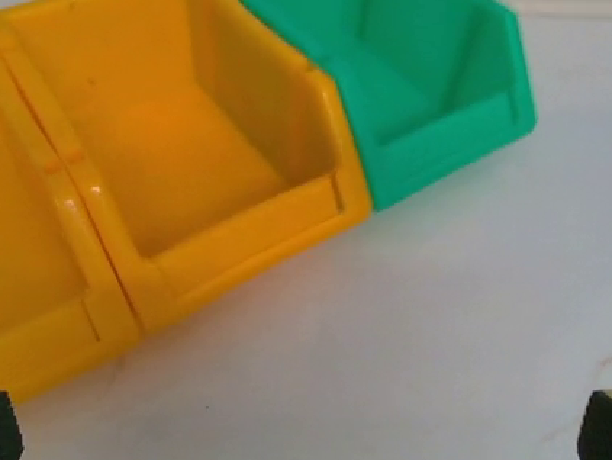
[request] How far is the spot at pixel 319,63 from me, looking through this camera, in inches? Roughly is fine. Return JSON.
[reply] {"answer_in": 10}
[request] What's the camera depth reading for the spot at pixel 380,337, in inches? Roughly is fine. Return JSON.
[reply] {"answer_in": 11}
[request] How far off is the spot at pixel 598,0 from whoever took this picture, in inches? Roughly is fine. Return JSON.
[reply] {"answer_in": 18}
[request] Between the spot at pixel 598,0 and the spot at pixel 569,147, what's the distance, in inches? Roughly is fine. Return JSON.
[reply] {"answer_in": 8}
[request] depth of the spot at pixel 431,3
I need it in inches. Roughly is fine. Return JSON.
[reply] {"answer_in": 13}
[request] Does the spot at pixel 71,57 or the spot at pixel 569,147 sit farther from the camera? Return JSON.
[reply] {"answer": "spot at pixel 569,147"}
